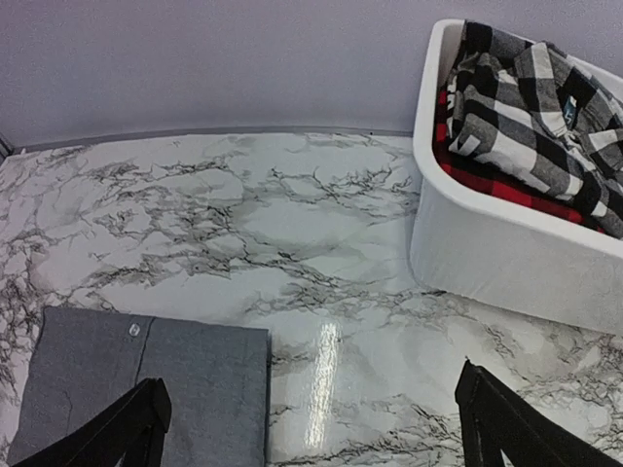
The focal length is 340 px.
> Could you estimate how far the spot at pixel x=46, y=283 is from the camera?
13.7 in
> Could you estimate how far the spot at pixel x=287, y=344 is from the camera?
11.6 in
> Could you estimate how far the spot at pixel x=562, y=118 is from the camera?
10.5 in
> Could you estimate how far the spot at pixel x=523, y=149 is from the camera?
8.8 in
> Could you estimate how far the spot at pixel x=160, y=420 is from the camera?
3.3 in
> Could you estimate how far the spot at pixel x=185, y=367 is from the camera?
10.1 in
> From the camera's point of view, is the spot at pixel x=567, y=71 more than 5 in away? Yes or no?
Yes
> Find the real distance, not the image one, between the spot at pixel x=160, y=420 and the spot at pixel x=567, y=71.
16.5 in
